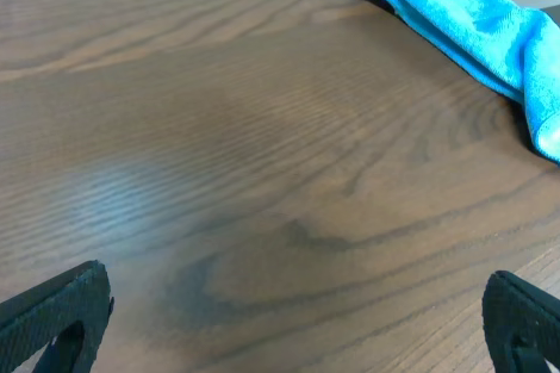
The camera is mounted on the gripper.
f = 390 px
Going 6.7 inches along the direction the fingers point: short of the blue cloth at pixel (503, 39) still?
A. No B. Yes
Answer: B
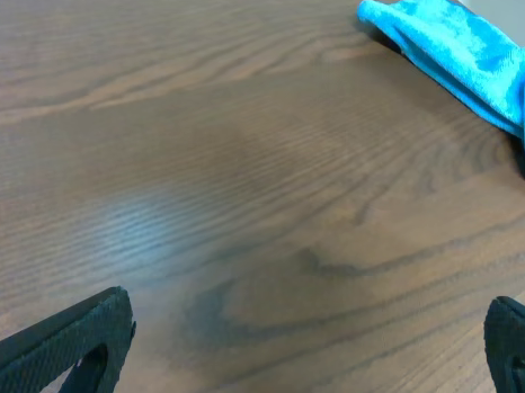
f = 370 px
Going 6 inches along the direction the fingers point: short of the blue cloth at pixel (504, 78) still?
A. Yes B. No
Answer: A
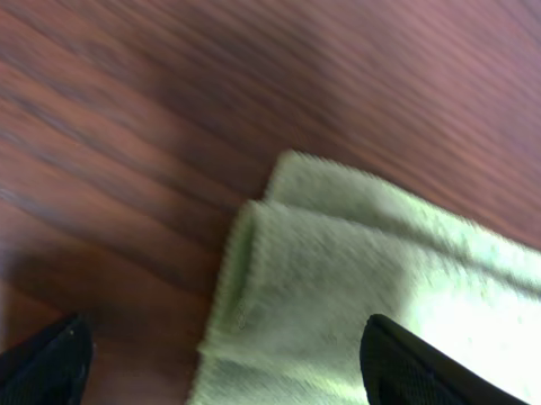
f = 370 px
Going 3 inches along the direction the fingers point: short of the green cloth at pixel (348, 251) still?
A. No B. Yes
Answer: A
